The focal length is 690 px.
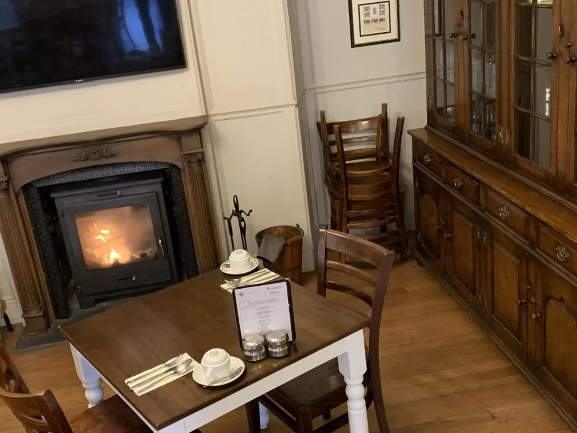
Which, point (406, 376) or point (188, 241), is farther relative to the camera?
point (188, 241)

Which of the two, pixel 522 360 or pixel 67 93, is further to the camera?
pixel 67 93

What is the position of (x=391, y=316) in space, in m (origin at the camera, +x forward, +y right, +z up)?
(3.76, 0.56, -0.55)

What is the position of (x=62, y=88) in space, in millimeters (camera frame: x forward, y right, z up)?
(3844, -1241, 700)

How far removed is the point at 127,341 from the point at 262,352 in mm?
506

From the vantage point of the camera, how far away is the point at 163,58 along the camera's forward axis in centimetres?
384

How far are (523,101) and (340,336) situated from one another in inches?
58.0

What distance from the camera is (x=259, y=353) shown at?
2058 mm

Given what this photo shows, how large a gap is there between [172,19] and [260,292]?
2233 mm

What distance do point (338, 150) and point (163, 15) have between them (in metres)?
1.26

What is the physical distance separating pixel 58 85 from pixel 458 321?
98.6 inches

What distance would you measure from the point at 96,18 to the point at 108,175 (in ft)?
2.77

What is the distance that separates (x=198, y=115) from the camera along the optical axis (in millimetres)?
3953

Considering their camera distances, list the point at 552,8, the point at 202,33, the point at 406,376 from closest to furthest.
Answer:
the point at 552,8, the point at 406,376, the point at 202,33

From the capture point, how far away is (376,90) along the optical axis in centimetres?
450

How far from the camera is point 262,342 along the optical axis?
207 centimetres

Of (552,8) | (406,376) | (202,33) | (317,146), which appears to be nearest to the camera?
(552,8)

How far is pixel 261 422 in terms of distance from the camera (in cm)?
295

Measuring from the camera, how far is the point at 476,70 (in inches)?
136

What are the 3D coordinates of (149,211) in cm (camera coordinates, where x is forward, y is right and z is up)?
(399, -80, 3)

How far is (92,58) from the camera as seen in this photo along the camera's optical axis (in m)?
3.79

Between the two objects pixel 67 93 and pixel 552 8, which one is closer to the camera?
pixel 552 8

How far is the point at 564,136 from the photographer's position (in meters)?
2.66
